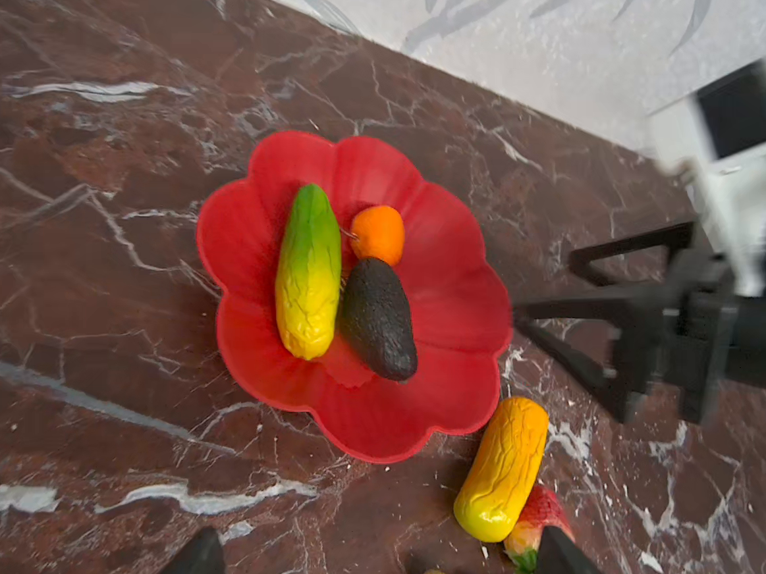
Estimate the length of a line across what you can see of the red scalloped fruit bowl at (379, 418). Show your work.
Actual span ≈ 24.6 cm
Edges: (220, 188), (493, 409)
Apparent span = √((493 - 220)² + (409 - 188)²) = 351 px
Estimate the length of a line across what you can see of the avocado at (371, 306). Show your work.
Actual span ≈ 8.6 cm
Edges: (365, 258), (382, 377)
Apparent span = √((382 - 365)² + (377 - 258)²) = 120 px
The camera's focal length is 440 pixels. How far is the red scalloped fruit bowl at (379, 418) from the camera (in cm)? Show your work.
Distance = focal length · actual span / apparent span = 440 · 24.6 / 351 = 30.8 cm
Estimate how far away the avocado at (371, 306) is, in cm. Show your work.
Distance = focal length · actual span / apparent span = 440 · 8.6 / 120 = 31.5 cm
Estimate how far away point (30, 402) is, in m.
0.25
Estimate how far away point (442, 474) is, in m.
0.35
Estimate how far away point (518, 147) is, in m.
0.60
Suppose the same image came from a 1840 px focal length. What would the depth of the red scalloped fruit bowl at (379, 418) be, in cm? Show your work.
Distance = focal length · actual span / apparent span = 1840 · 24.6 / 351 = 129.0 cm
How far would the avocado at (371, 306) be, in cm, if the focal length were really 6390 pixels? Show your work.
Distance = focal length · actual span / apparent span = 6390 · 8.6 / 120 = 457.9 cm
